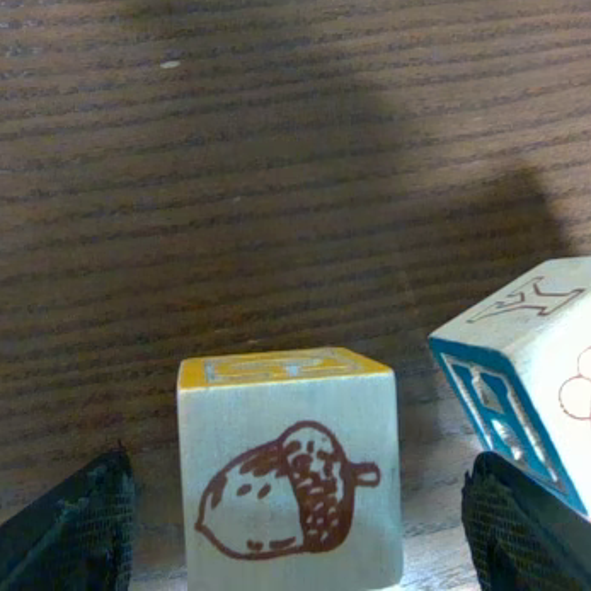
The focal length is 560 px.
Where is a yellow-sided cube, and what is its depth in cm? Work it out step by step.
Position in the image: (286, 413)
Endpoints: (183, 476), (397, 466)
Span in pixels = sqrt((397 - 183)^2 + (476 - 466)^2) = 214 px
True span ≈ 2.9 cm
Distance from the camera = focal length * true span / span in pixels = 560 * 2.9 / 214 = 7.6 cm
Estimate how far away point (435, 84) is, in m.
0.11
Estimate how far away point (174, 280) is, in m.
0.10
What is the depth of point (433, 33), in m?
0.11
